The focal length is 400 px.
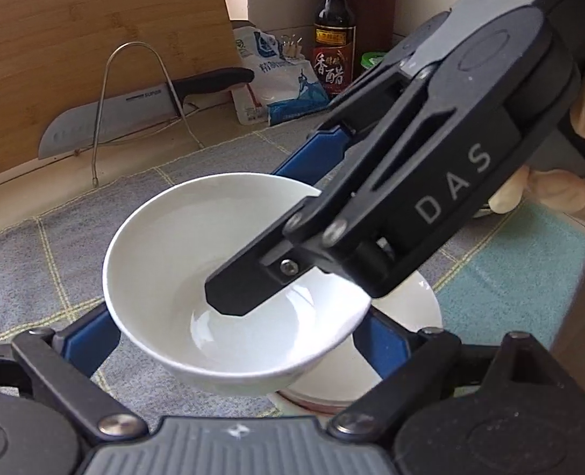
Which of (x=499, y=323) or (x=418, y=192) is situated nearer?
(x=418, y=192)

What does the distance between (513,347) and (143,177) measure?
0.423 m

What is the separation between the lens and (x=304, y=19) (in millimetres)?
629

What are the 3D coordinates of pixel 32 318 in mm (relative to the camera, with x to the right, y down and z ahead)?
(-205, 70, 268)

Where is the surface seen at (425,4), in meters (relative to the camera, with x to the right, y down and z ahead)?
(0.240, -0.388, 0.576)

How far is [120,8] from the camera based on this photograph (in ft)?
1.257

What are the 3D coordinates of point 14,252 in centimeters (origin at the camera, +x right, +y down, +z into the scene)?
(-26.3, 1.9, 31.7)

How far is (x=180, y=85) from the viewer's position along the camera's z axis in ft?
1.474

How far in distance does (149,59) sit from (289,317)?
389 millimetres

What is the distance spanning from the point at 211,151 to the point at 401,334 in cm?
41.6

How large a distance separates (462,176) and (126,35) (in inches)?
17.75

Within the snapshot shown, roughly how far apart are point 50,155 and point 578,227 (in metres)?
0.615

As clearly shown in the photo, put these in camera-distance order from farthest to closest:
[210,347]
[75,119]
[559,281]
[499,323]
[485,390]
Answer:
[75,119] → [559,281] → [499,323] → [210,347] → [485,390]

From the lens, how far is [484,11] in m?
0.105

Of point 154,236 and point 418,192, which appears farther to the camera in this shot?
point 154,236

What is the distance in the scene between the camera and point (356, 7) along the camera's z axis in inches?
22.12

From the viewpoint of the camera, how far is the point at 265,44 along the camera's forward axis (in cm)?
53.8

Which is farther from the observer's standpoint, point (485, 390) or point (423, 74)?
point (423, 74)

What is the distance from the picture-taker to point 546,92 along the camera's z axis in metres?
0.072

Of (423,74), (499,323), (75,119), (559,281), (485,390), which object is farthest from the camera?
(75,119)

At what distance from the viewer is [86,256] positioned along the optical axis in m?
0.330

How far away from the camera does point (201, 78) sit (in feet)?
1.519

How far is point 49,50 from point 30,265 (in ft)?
0.766
